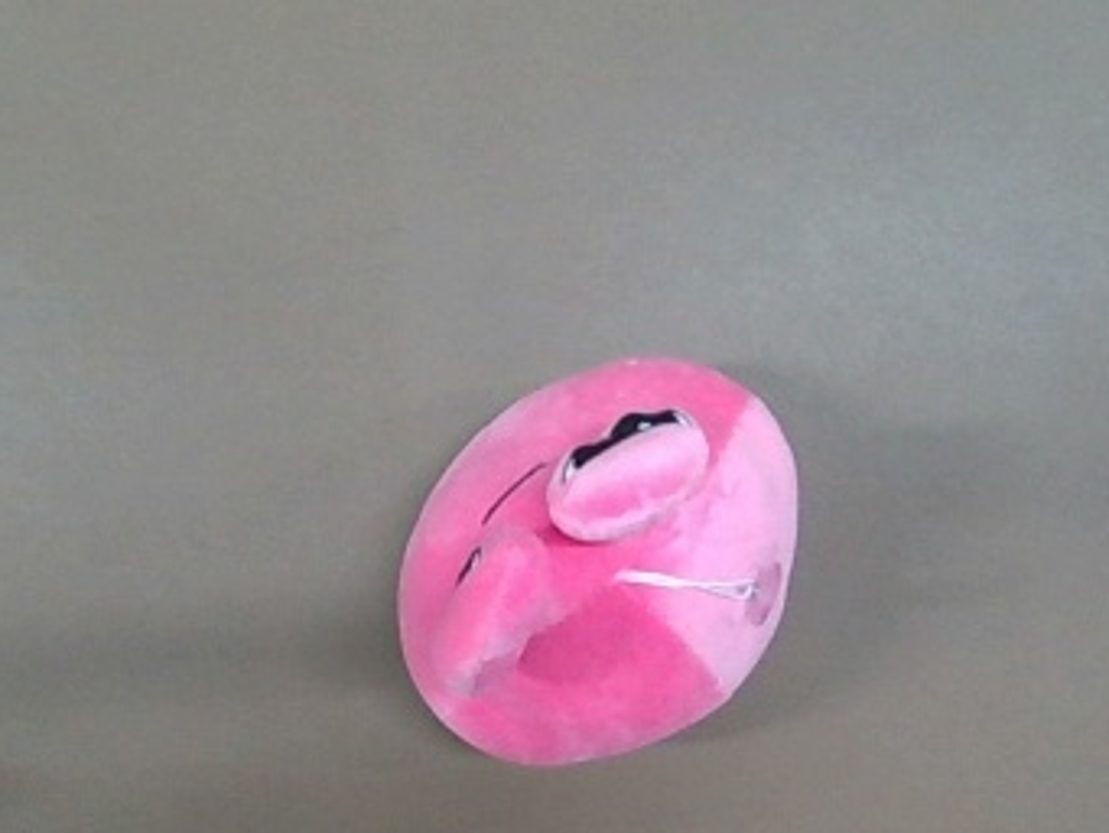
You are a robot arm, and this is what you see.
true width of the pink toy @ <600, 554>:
168 millimetres.
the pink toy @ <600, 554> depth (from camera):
449 millimetres.
